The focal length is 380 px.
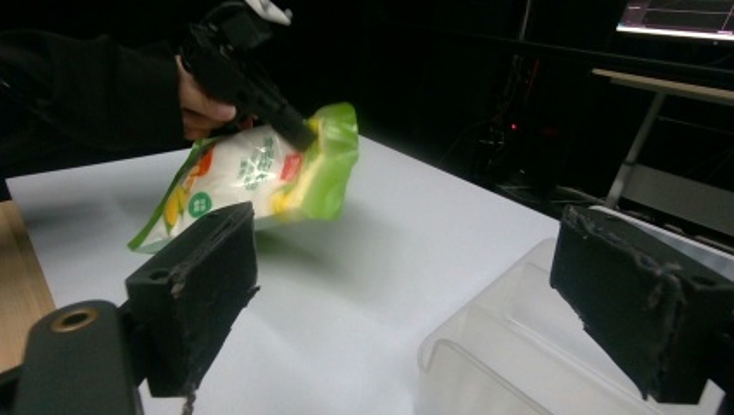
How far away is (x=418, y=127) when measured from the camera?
74.52 inches

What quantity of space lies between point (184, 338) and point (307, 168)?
29.0cm

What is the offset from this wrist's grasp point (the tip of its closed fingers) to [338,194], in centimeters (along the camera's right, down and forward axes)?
(-3.4, -2.1, 23.6)

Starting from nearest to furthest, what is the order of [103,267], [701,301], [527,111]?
[701,301], [103,267], [527,111]

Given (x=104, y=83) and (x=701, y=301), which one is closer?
(x=701, y=301)

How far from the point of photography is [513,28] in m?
1.526

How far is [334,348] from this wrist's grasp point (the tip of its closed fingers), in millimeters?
199

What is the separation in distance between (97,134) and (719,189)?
5.966 ft

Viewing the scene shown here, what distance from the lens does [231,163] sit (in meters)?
0.361

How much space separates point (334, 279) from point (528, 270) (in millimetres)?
169

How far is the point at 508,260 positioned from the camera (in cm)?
40.5

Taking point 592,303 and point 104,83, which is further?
point 104,83

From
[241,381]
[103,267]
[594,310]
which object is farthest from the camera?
[103,267]

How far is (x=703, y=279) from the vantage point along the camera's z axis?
0.063m

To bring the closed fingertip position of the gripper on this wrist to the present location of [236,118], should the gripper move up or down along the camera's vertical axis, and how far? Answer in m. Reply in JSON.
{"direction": "up", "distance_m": 0.091}

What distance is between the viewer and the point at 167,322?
0.202 ft

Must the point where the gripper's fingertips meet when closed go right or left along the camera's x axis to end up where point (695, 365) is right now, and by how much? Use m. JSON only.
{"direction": "right", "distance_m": 0.049}

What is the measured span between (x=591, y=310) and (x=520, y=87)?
2.102m

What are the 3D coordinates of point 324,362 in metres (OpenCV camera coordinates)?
(-0.030, 0.112, 0.272)

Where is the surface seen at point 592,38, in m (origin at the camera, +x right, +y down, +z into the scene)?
(0.919, -0.686, 1.505)

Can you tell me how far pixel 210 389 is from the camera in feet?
0.805

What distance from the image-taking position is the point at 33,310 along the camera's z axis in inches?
11.51

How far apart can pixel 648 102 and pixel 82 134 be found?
1.992 meters

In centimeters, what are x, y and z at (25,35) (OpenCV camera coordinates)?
(-25.8, -13.2, 28.4)

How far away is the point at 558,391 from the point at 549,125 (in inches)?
81.10

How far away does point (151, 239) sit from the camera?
349 mm

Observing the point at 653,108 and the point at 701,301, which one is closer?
the point at 701,301
